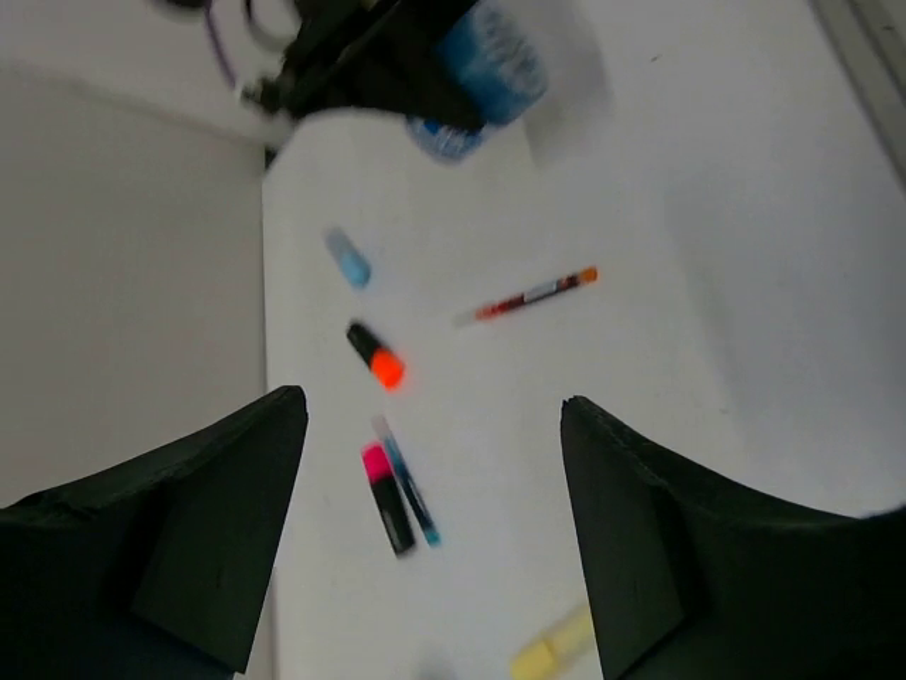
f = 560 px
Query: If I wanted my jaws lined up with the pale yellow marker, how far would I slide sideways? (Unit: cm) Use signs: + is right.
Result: 7.7
